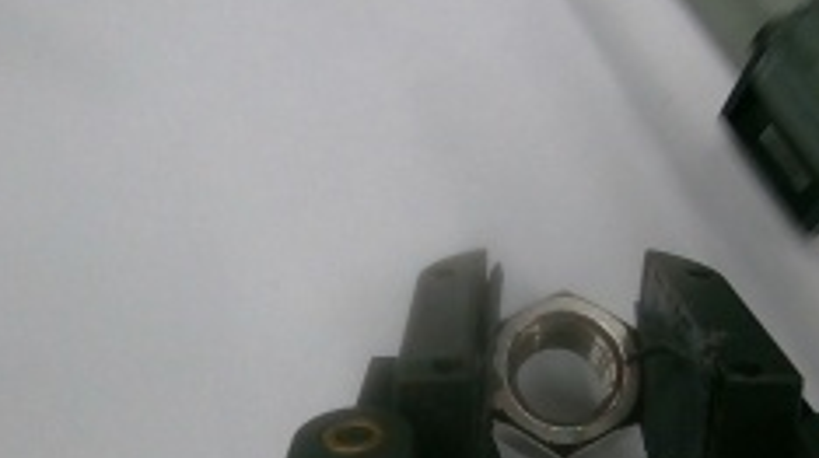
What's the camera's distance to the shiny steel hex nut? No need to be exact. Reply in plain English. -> The shiny steel hex nut is at a depth of 9 centimeters.
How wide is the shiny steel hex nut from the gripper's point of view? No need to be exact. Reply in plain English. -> The breadth of the shiny steel hex nut is about 2 centimeters.
